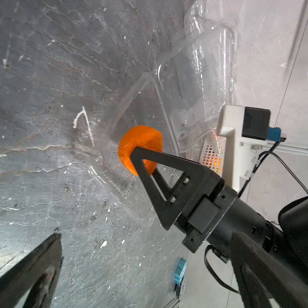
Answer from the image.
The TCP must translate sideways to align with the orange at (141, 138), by six millimetres to the left.
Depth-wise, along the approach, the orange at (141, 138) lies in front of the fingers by one hundred thirteen millimetres.
